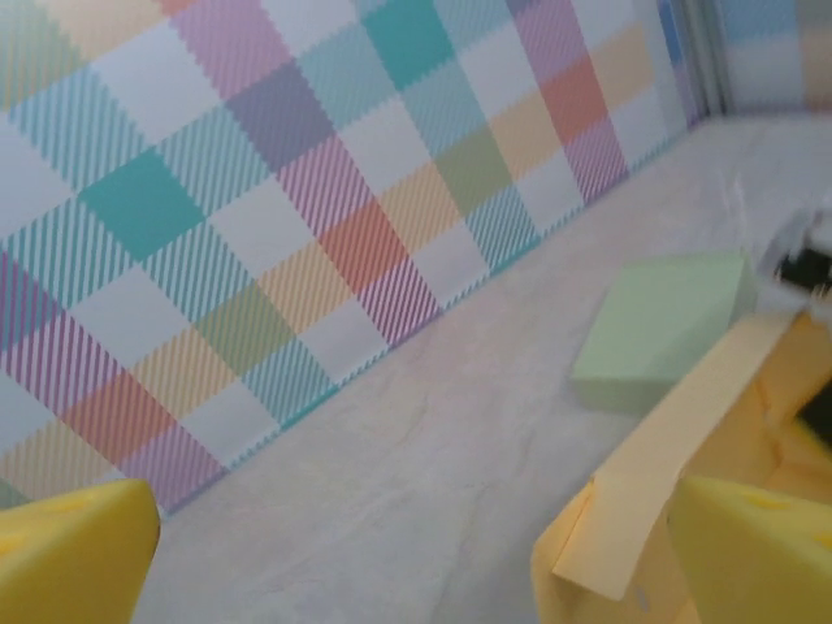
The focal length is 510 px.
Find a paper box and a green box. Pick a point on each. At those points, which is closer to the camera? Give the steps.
Paper box: pixel (676, 441), depth ≈ 21.6 cm
Green box: pixel (664, 325), depth ≈ 39.6 cm
Comparison: 21.6 < 39.6
Answer: paper box
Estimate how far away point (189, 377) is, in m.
0.601
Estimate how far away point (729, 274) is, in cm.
40.1
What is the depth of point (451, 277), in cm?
69.1
